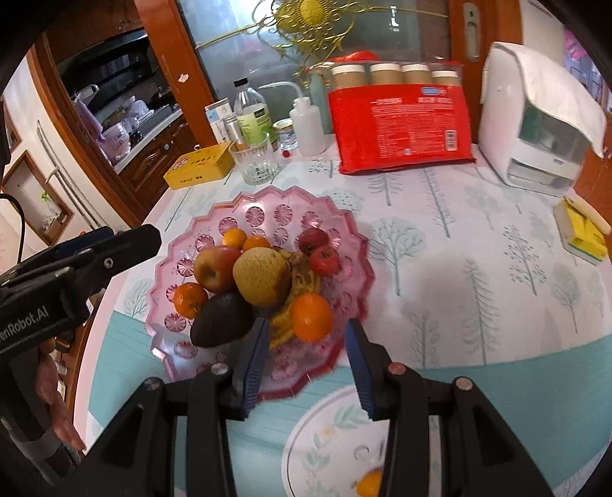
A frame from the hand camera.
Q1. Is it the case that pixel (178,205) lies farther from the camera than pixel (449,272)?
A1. yes

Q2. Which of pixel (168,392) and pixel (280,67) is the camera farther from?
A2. pixel (280,67)

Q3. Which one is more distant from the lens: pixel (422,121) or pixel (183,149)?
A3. pixel (183,149)

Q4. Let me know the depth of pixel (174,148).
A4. approximately 129.0 centimetres

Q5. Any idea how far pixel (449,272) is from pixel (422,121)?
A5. approximately 26.4 centimetres

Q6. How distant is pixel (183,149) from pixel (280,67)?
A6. approximately 130.5 centimetres

